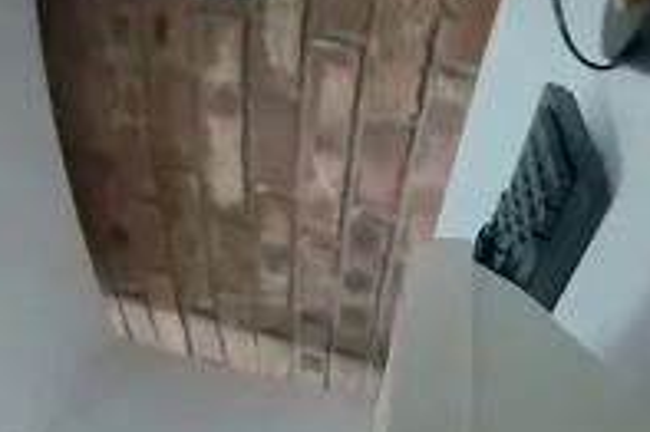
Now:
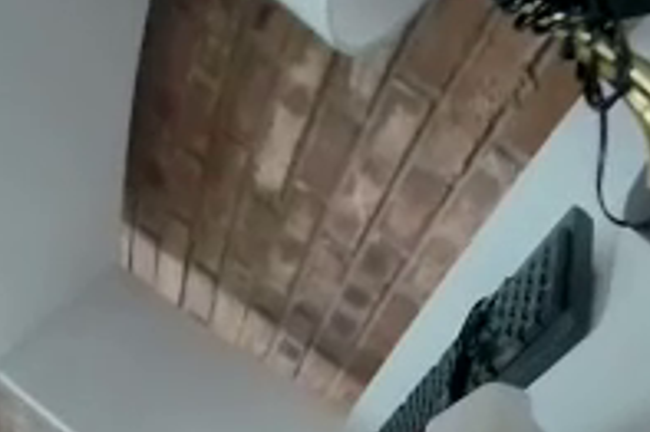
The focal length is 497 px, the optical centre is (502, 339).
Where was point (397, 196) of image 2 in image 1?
[361, 161]
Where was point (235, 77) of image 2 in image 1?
[157, 105]
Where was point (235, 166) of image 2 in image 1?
[190, 195]
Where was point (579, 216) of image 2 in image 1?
[556, 93]
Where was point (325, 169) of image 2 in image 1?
[278, 162]
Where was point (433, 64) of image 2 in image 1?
[347, 7]
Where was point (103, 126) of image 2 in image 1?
[45, 202]
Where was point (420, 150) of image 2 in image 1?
[367, 103]
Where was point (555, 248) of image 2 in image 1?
[542, 131]
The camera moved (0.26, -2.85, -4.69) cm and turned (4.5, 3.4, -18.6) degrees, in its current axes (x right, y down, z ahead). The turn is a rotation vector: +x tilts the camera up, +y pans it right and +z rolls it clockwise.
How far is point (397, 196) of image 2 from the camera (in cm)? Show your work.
Match in image 1: (361, 161)
Lens distortion: too large to triangulate
Estimated depth ~ 55.1 cm
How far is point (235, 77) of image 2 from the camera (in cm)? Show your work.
Match in image 1: (157, 105)
Lens distortion: too large to triangulate
Estimated depth ~ 49.3 cm
